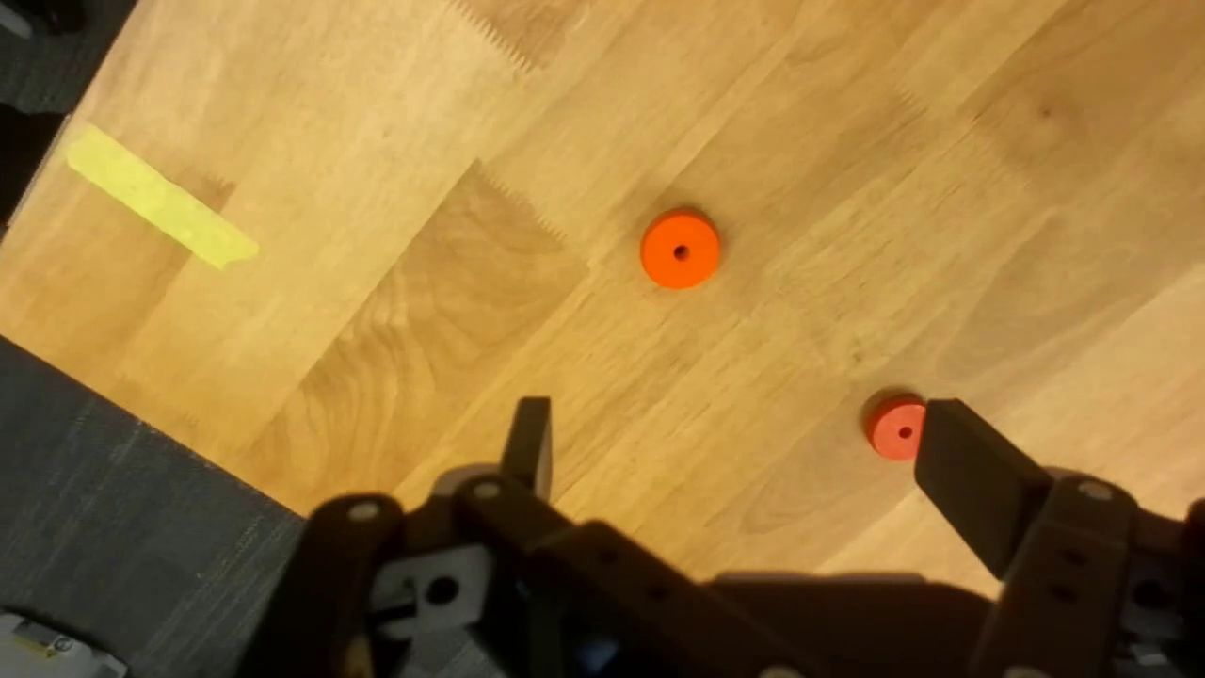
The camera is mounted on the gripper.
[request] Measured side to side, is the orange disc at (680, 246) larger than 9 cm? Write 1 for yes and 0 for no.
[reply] 0
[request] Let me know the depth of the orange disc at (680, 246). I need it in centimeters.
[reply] It's about 32.7 cm away.
